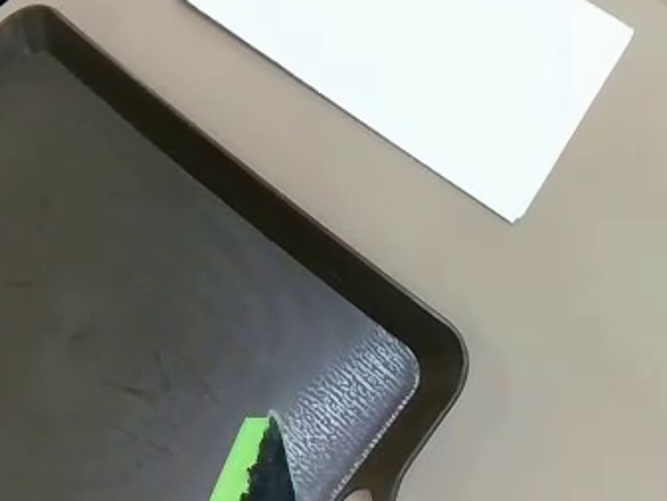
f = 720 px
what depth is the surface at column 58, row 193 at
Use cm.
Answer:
43.2 cm
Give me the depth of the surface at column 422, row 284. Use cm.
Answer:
43.7 cm
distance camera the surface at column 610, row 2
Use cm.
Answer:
54.3 cm
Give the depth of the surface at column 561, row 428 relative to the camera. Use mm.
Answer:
410 mm
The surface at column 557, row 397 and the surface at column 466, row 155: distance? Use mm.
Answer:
171 mm
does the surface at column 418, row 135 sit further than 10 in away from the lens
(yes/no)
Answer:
yes
